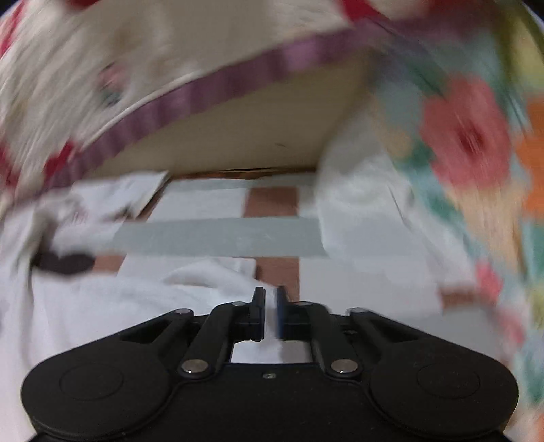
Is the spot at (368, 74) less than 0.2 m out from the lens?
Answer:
No
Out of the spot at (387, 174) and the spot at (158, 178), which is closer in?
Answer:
spot at (387, 174)
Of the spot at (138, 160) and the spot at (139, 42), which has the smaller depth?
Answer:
spot at (139, 42)
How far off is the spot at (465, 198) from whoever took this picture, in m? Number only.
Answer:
0.267
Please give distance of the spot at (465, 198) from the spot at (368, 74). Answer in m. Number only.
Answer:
0.212
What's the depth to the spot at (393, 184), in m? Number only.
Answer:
0.306
